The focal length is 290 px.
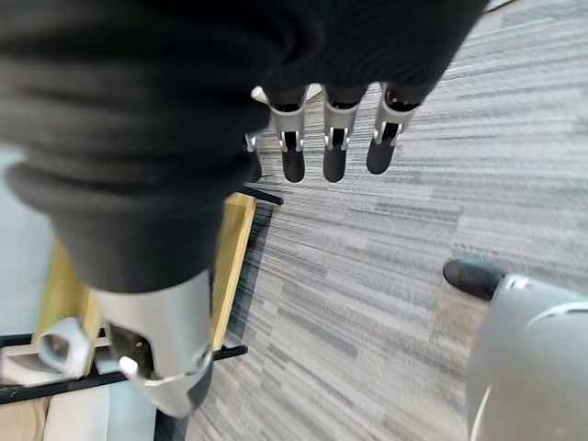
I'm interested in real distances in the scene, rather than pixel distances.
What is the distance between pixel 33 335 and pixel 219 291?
47.8cm

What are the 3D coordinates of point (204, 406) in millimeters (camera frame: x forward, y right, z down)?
(1025, -275, 608)

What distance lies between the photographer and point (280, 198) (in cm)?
90.2

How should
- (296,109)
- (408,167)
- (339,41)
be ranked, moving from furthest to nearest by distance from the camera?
(408,167) > (296,109) > (339,41)

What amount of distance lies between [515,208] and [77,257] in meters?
0.646

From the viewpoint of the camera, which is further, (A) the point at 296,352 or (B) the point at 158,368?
(A) the point at 296,352

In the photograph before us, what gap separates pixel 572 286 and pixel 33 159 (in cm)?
64.8

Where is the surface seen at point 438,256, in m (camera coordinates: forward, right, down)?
(0.583, 0.318, 0.042)

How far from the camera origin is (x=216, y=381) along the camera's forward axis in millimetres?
999

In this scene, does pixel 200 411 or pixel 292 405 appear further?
pixel 200 411

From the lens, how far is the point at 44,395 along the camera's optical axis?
550mm

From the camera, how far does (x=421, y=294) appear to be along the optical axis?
1.953 feet

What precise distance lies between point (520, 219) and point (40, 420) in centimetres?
156.5

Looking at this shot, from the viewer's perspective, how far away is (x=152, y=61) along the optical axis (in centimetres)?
4.0

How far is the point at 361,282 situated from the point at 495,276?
0.863 ft

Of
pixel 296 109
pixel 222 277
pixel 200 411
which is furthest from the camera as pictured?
pixel 200 411

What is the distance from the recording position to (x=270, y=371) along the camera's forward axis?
0.839 m

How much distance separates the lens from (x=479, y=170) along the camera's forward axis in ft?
1.817

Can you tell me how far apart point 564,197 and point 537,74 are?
0.229 metres

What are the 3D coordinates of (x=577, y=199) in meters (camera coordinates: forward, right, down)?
(0.458, 0.479, -0.059)

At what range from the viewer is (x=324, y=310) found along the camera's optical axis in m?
0.744

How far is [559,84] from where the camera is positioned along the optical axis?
486 millimetres

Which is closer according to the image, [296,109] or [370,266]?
[296,109]
